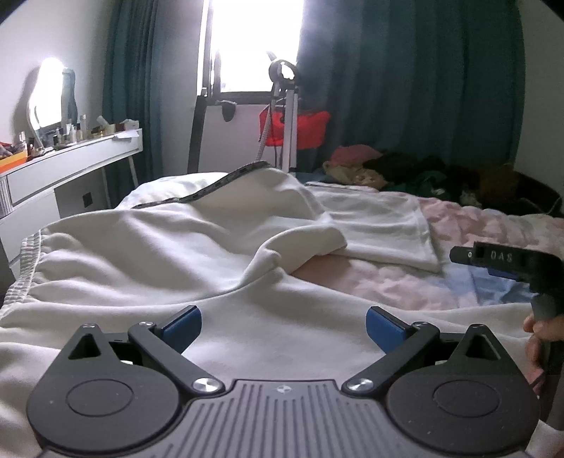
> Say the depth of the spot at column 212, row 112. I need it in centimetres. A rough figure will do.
155 cm.
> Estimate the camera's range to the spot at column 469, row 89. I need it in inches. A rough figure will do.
45 in.
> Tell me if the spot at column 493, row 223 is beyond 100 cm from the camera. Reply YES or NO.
NO.
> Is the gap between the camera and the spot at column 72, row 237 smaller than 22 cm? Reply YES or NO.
NO.
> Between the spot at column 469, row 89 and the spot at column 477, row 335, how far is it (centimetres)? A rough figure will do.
188 cm.
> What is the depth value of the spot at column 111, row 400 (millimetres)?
45 mm.
